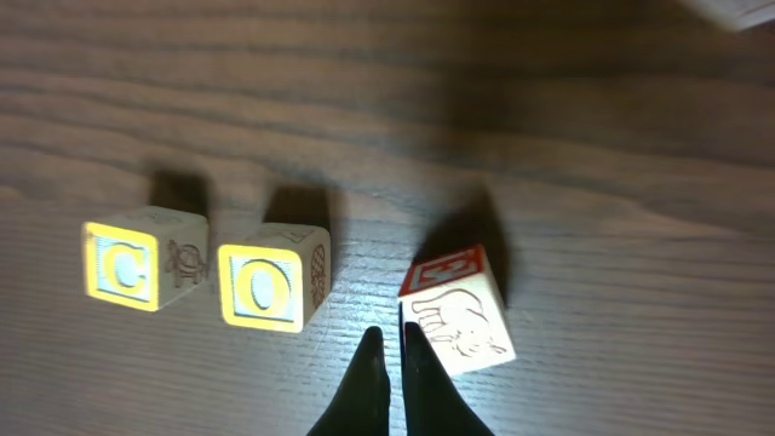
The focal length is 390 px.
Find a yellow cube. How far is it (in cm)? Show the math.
Pixel: (273, 267)
Opposite edges: (220, 277), (329, 277)
Span in the image = 329 − 220 = 109 px
Physical span ≈ 3.9 cm
Distance from the camera = focal length × physical span / span in the image = 390 × 3.9 / 109 = 14.0 cm
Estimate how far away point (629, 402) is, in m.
0.15
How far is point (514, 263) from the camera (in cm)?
14.4
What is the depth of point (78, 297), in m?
0.19
